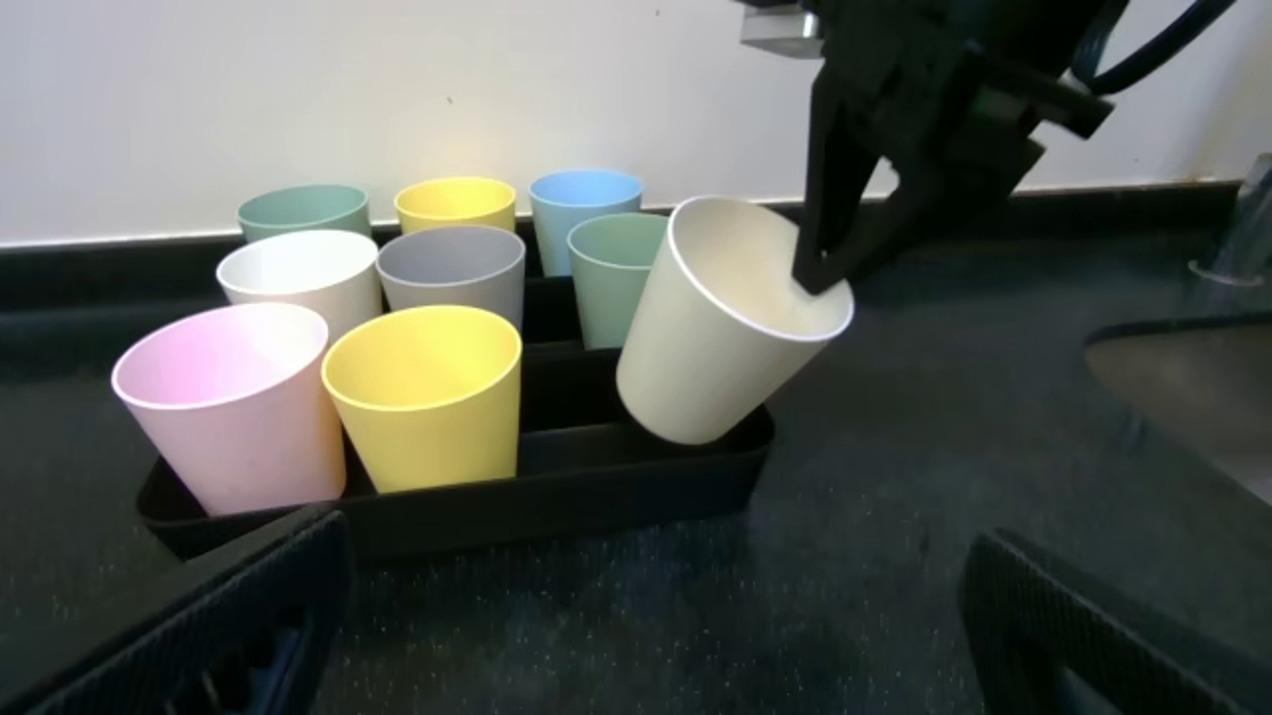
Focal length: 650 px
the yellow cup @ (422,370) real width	6.8 centimetres
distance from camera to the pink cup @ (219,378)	27.4 centimetres
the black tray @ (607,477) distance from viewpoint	26.9 centimetres
